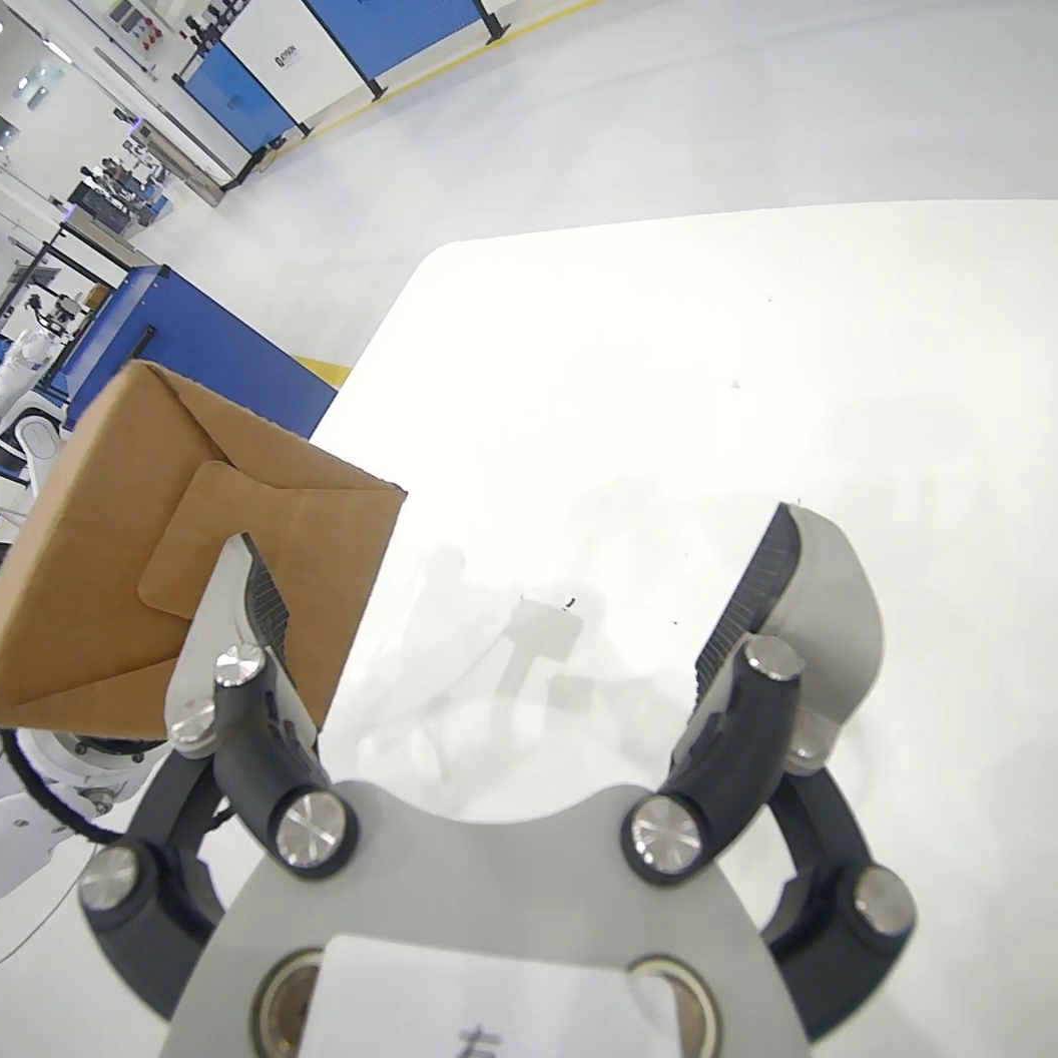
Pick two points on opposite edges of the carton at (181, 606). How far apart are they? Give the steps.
True span ~ 8.6 cm
Opposite edges: (116, 735), (275, 425)
Apparent span = sqrt((275 - 116)**2 + (735 - 425)**2) = 348 px
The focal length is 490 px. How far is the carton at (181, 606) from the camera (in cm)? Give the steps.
Distance = focal length * true span / apparent span = 490 * 8.6 / 348 = 12.1 cm
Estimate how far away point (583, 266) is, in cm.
51.6
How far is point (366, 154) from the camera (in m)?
3.25
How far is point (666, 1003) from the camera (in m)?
0.04
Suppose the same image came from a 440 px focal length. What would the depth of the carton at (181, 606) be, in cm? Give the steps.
Distance = focal length * true span / apparent span = 440 * 8.6 / 348 = 10.9 cm
